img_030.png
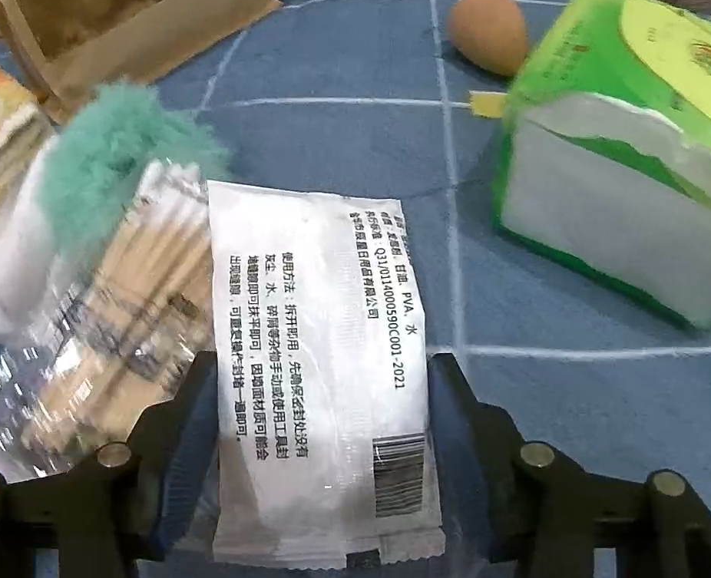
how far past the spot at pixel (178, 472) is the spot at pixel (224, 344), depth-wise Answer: 31 mm
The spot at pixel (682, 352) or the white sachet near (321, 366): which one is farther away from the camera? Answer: the spot at pixel (682, 352)
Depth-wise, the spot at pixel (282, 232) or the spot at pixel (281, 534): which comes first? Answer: the spot at pixel (281, 534)
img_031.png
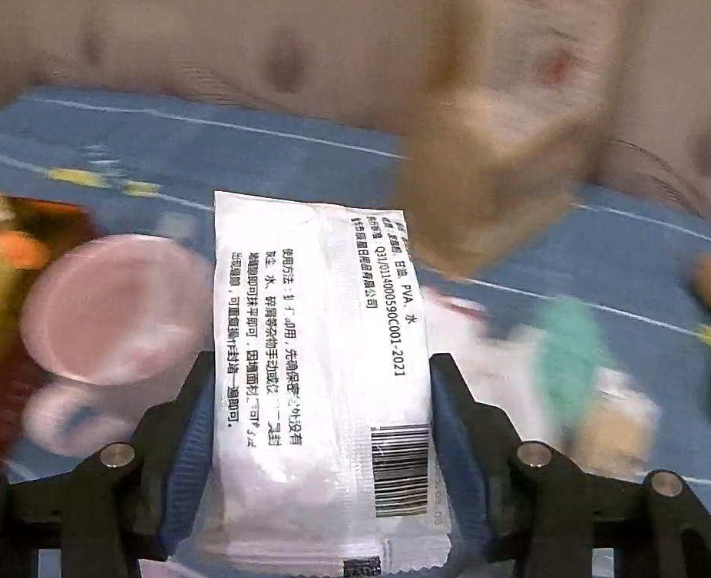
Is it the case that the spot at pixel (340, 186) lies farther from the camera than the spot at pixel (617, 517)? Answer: yep
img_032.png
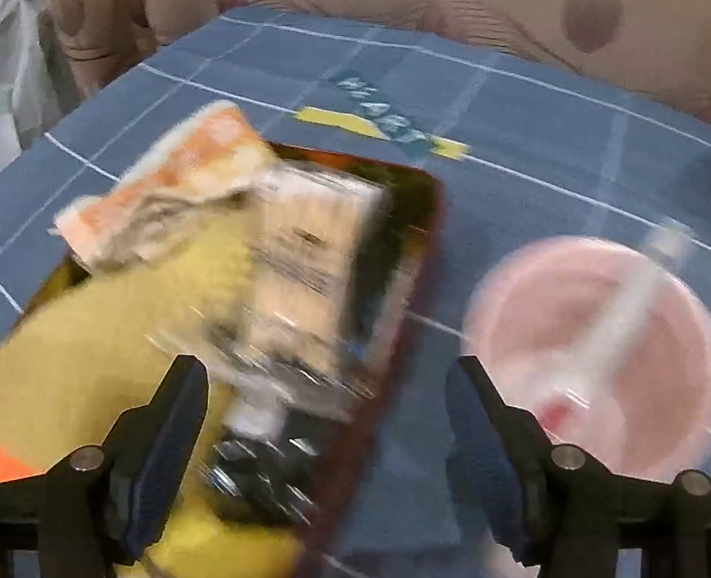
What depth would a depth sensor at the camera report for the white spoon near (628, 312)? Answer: 161 mm
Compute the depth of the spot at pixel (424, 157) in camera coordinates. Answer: 306 mm
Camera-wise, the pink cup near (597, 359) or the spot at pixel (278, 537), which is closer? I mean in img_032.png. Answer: the spot at pixel (278, 537)
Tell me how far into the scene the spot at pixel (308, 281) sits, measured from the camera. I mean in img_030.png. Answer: 117 mm
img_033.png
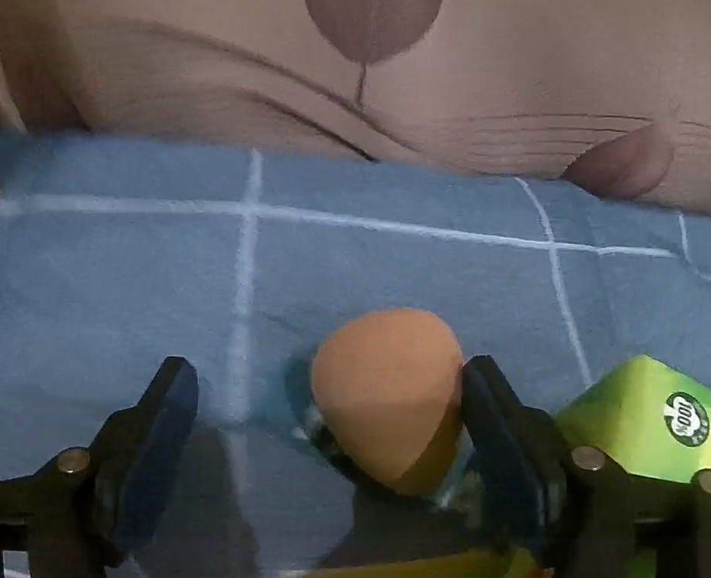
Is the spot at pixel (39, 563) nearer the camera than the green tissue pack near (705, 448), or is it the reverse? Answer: the spot at pixel (39, 563)
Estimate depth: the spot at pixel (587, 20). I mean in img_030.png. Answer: 135 mm
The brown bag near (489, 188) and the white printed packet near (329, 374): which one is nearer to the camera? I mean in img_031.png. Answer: the white printed packet
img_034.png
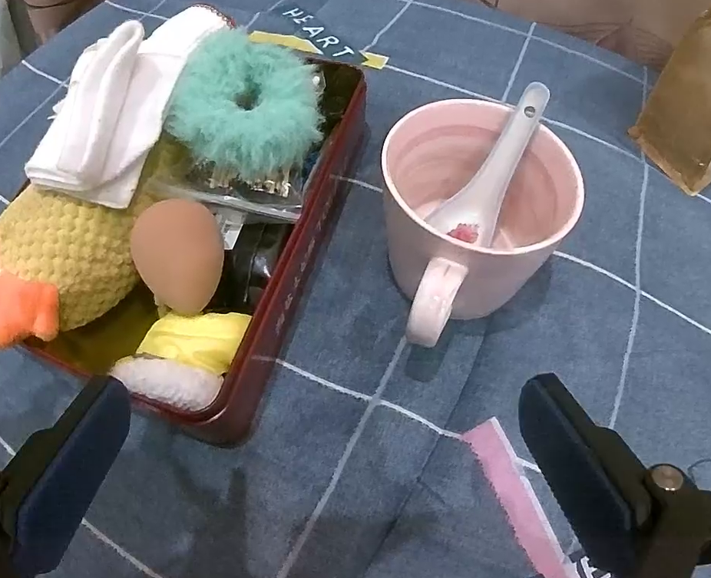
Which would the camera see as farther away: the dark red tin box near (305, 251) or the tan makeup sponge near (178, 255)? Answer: the dark red tin box
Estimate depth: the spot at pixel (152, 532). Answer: 183 mm
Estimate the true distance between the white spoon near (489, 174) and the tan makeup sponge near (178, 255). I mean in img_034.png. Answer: 156 mm
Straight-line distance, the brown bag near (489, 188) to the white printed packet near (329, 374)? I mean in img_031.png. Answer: 213 mm
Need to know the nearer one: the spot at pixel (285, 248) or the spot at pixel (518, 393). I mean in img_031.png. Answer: the spot at pixel (285, 248)
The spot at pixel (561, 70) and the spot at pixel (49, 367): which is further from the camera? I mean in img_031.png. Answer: the spot at pixel (561, 70)
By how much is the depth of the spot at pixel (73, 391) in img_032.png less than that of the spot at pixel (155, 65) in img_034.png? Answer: 38 mm
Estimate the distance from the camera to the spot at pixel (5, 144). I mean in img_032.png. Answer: 563 mm
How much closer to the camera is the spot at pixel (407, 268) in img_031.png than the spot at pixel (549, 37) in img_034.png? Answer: 261 mm
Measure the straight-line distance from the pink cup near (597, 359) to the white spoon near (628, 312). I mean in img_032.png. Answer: 23 mm
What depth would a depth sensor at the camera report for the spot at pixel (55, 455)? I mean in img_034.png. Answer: 68 mm
